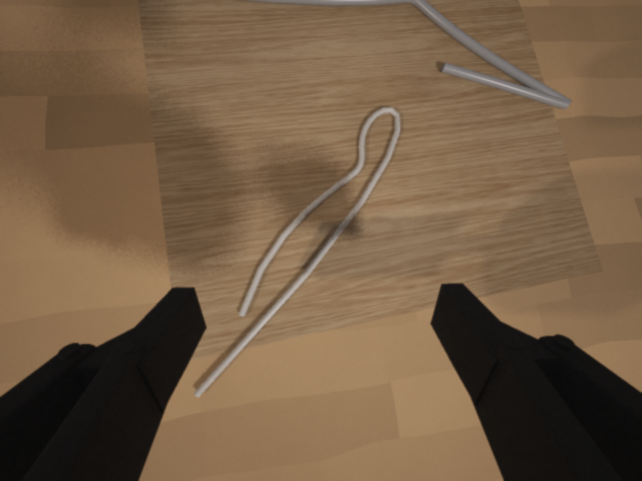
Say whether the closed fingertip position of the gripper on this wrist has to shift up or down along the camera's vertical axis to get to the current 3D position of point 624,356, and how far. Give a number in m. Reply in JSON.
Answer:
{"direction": "down", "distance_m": 0.050}

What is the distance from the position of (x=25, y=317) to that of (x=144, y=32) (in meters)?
0.18

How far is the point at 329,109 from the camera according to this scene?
16.8 cm

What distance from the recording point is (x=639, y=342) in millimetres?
169

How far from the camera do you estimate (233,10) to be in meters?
0.17

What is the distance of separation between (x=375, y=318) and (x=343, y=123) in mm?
129

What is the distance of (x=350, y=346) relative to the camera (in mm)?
150

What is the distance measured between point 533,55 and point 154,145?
11.06 inches

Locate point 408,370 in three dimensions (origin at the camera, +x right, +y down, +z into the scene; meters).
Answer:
(0.053, 0.079, 0.151)

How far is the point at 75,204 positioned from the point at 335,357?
0.579ft

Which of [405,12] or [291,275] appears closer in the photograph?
[291,275]

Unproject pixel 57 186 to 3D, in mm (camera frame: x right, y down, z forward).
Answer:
(-154, -31, 145)

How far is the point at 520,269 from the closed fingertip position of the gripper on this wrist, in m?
0.15

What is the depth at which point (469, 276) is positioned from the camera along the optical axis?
0.16m

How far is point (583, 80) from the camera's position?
0.634 feet

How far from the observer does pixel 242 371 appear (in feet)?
0.47

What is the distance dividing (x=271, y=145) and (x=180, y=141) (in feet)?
0.18

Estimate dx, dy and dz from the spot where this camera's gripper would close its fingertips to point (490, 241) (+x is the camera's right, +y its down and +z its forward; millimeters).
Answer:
(115, -27, 64)

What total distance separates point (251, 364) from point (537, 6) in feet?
1.11

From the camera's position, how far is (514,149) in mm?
179

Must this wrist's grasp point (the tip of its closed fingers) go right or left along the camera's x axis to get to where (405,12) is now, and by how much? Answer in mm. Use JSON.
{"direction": "right", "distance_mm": 64}

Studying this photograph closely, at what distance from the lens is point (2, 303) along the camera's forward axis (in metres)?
0.14

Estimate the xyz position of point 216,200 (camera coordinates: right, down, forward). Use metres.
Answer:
(-0.064, -0.024, 0.153)
